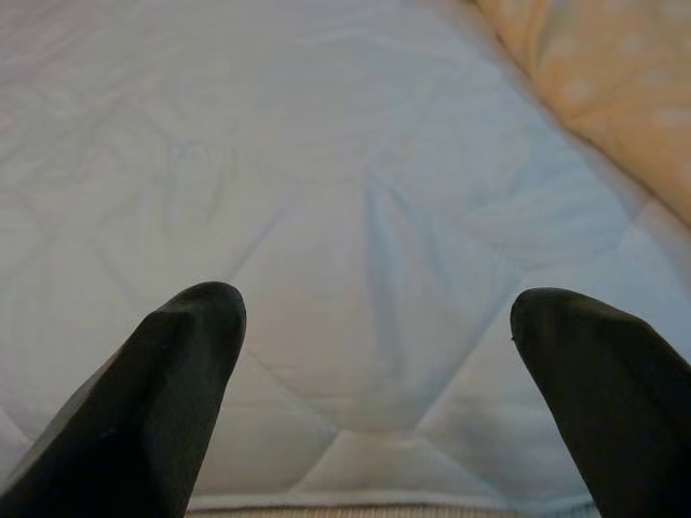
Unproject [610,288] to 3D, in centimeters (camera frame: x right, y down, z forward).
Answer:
(9.7, 1.1, 16.6)

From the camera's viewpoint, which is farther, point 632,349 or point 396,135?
point 396,135

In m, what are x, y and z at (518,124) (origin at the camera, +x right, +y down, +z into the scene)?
(0.078, -0.063, 0.205)

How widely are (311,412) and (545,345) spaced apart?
128mm

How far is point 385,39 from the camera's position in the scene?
0.907ft

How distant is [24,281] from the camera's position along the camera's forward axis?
27.0 centimetres

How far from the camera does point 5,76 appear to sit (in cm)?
47.8

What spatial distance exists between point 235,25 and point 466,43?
0.689 feet

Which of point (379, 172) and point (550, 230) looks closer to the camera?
point (550, 230)

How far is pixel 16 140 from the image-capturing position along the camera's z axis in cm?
37.9

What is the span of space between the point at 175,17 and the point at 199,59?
105 mm

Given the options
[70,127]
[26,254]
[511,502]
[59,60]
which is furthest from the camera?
[59,60]

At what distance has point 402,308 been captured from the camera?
18.9 cm

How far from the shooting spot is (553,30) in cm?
21.0

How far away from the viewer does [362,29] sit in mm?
292

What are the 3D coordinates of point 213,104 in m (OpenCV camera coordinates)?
(-0.096, -0.108, 0.305)

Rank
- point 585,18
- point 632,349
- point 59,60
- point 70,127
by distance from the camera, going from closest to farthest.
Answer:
point 632,349
point 585,18
point 70,127
point 59,60

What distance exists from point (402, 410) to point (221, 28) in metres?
0.340

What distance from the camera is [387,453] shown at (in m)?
0.186

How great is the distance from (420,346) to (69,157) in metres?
0.306

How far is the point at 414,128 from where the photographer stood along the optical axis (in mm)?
227

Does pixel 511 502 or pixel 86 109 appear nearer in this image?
pixel 511 502

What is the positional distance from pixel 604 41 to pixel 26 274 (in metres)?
0.340
